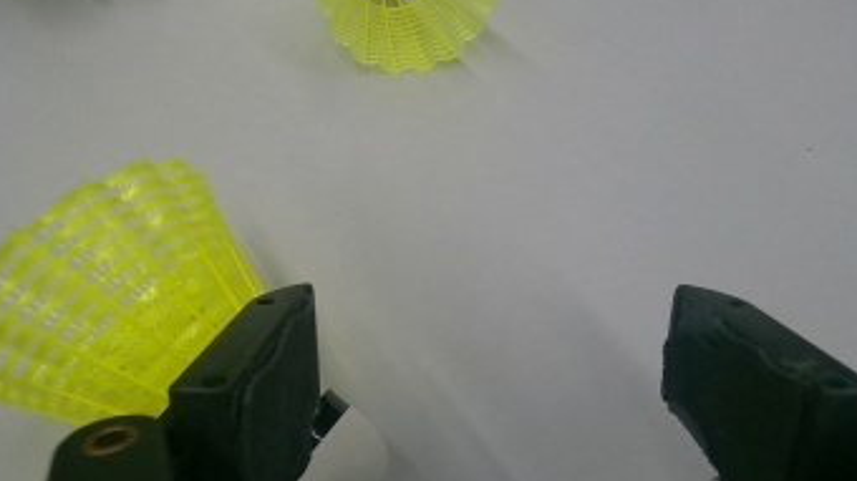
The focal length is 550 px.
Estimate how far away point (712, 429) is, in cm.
8.6
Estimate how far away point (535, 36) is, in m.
0.232
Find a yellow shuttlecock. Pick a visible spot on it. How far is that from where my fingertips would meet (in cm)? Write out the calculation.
Where the fingertips would meet: at (488, 316), depth ≈ 11.2 cm
Yellow shuttlecock: at (102, 295), depth ≈ 9.6 cm
Forward = object depth - fingertip depth = 9.6 - 11.2 = -1.6 cm
Right of the fingertips ≈ -6.9 cm
Down from the fingertips ≈ -0.4 cm
Distance = √(forward² + right² + down²) = √((-1.6)² + (-6.9)² + (-0.4)²) = 7.1 cm
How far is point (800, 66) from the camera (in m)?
0.245
